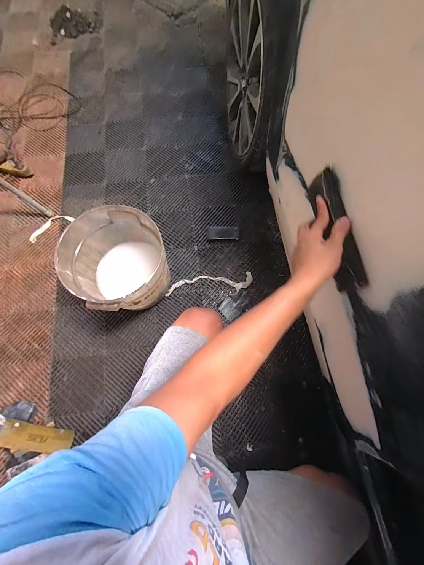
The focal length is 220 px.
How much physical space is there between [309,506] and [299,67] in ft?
3.00

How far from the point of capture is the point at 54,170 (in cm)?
105.4

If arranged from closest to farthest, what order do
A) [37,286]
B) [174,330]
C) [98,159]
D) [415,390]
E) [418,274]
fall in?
[418,274], [415,390], [174,330], [37,286], [98,159]

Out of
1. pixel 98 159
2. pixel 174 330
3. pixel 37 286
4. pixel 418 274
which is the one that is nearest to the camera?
pixel 418 274

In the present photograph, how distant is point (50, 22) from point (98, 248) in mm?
1678

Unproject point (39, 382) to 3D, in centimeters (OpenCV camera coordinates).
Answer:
(-62.8, 36.5, 79.3)

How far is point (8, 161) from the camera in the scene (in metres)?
0.99

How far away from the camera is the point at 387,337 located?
1.143ft

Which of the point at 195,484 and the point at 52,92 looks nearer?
the point at 195,484

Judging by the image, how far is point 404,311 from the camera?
0.31 meters

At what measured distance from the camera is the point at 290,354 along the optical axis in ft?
2.81

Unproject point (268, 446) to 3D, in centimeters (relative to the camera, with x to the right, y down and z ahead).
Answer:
(19.9, 57.5, 76.1)

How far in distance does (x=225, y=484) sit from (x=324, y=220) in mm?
572

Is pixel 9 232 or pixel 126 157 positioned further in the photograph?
pixel 126 157

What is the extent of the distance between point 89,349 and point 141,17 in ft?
6.84

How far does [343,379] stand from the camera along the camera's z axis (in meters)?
0.48

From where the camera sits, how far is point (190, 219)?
3.345 ft

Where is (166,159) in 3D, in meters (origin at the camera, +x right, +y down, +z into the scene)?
(-0.234, -0.637, 1.129)

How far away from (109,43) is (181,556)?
6.892 ft

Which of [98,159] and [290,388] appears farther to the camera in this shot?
[98,159]

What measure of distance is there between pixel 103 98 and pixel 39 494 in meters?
1.66

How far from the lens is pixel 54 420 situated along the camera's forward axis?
0.77 metres

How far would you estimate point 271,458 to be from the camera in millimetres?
748
